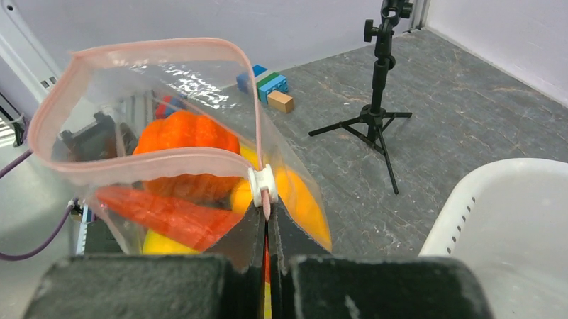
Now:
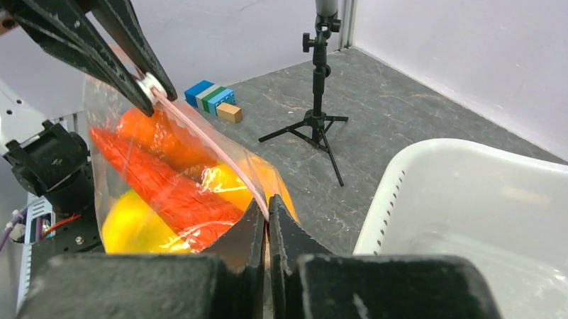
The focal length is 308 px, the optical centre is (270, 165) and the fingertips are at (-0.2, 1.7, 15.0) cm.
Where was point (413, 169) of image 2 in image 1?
[488, 194]
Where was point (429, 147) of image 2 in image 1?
[513, 169]
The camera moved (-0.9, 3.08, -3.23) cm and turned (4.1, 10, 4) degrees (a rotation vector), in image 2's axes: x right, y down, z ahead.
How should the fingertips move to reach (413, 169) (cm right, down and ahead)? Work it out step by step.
Match in image 1: (488, 194)
Lens distortion: small
Corrected for the turn = (488, 194) rotated by (-4.1, -10, -4) degrees = (419, 200)
Disparity in y = 200 - 169 = 31 px
Pixels from centre = 200 - 165 = 35 px
Depth = (focal length · move down - pixels from centre · move ahead) / disparity = (308 · 3.08 - 35 · (-3.23)) / 31 = (948.64 - (-113.05)) / 31 = 1061.69 / 31 = 34.2 cm
Right of the camera = (x - centre x) · depth / focal length = (413 - 270) · 34.2 / 308 = 15.9 cm
Down from the camera = (y - centre y) · depth / focal length = (169 - 165) · 34.2 / 308 = 0.4 cm
Offset = (right, down, depth) - fingertips = (15.9, 0.4, 34.2) - (-0.2, 1.7, 15.0) = (16.1, -1.3, 19.2) cm
Between the fingers? no
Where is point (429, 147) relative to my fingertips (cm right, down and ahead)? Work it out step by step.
Match in image 1: (513, 169)
Lens distortion: small
Corrected for the turn = (513, 169) rotated by (-4.1, -10, -4) degrees = (436, 176)
Disparity in y = 176 - 147 = 29 px
Pixels from centre = 176 - 165 = 11 px
Depth = (focal length · move down - pixels from centre · move ahead) / disparity = (308 · 3.08 - 11 · (-3.23)) / 29 = (948.64 - (-35.53)) / 29 = 984.17 / 29 = 33.9 cm
Right of the camera = (x - centre x) · depth / focal length = (429 - 270) · 33.9 / 308 = 17.5 cm
Down from the camera = (y - centre y) · depth / focal length = (147 - 165) · 33.9 / 308 = -2.0 cm
Offset = (right, down, depth) - fingertips = (17.5, -2.0, 33.9) - (-0.2, 1.7, 15.0) = (17.7, -3.7, 18.9) cm
Between the fingers? no
